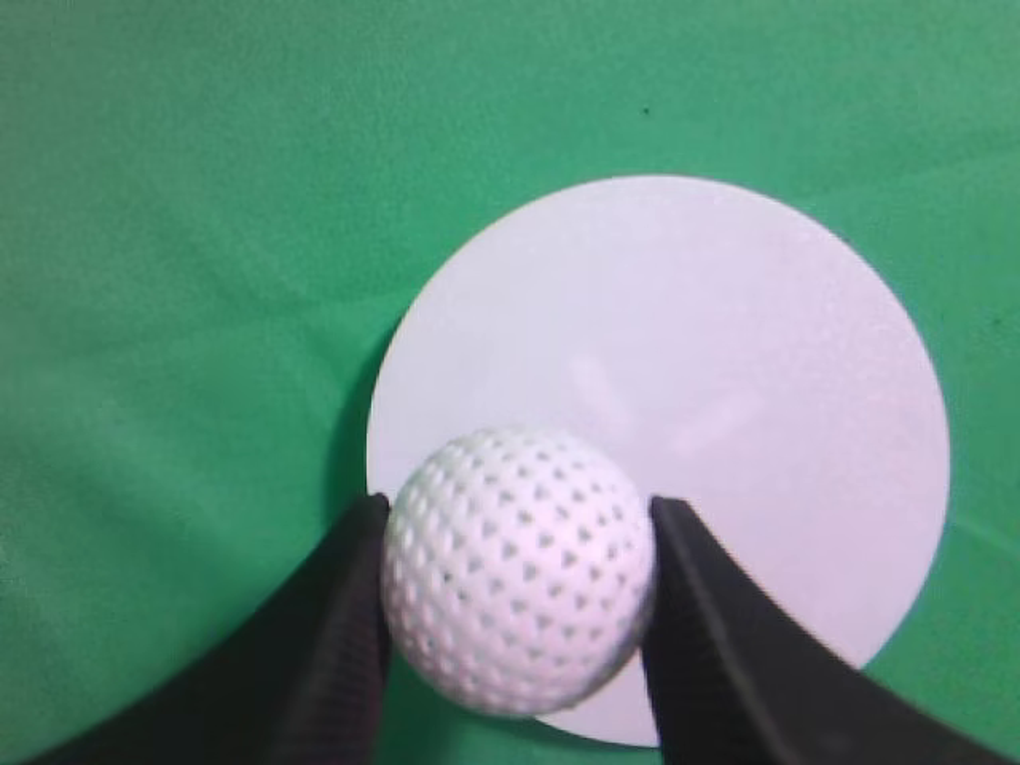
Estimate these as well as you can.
width (the ball)	3 cm
